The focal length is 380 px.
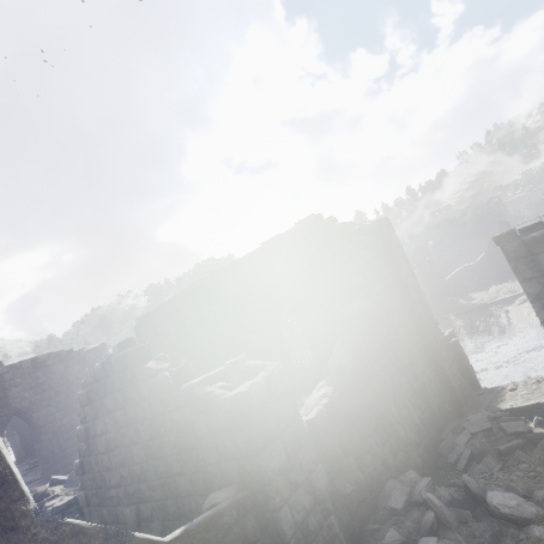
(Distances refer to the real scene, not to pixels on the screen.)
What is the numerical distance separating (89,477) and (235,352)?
9950 mm

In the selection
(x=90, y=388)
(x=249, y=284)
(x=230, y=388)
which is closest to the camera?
(x=230, y=388)

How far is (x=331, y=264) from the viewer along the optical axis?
16.4 metres

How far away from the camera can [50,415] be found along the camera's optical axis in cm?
2253

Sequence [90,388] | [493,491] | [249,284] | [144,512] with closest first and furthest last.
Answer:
1. [493,491]
2. [144,512]
3. [90,388]
4. [249,284]

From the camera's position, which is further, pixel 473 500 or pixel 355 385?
pixel 355 385

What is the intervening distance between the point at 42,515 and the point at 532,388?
1632 cm

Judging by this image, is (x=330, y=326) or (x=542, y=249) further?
(x=330, y=326)

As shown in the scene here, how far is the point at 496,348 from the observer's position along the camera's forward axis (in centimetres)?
3210

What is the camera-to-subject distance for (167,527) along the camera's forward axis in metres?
8.83

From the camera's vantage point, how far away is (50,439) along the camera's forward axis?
22.2 metres

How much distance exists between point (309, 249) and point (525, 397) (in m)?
9.18

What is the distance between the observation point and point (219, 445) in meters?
6.98

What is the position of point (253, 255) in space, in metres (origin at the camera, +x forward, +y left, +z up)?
(18.87, 0.90, 0.84)

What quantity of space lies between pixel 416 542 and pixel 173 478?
4.81 m

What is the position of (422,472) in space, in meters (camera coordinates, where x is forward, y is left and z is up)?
(10.74, -4.00, -5.28)

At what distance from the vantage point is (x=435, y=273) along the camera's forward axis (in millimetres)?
51098

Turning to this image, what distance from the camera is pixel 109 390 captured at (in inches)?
378

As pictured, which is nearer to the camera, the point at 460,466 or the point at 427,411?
the point at 460,466

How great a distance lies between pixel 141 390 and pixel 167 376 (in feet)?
2.89

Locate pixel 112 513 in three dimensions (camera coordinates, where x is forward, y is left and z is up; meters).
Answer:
(10.16, 3.94, -5.91)

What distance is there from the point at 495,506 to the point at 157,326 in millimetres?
19968

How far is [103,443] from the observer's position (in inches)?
395
